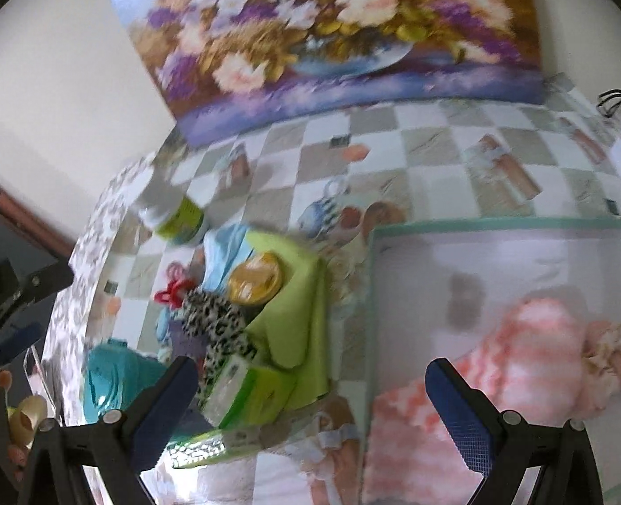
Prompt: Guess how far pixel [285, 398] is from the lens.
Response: 18.5 cm

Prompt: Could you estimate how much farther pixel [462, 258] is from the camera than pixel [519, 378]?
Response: 8.0 cm

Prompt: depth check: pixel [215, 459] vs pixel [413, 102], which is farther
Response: pixel [413, 102]

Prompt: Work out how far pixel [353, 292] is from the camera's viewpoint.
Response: 22.0 cm

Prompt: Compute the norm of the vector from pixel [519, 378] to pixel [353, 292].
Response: 14.5 cm

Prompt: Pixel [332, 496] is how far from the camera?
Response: 14.1 cm

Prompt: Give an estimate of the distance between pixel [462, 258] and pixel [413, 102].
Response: 25.1 cm

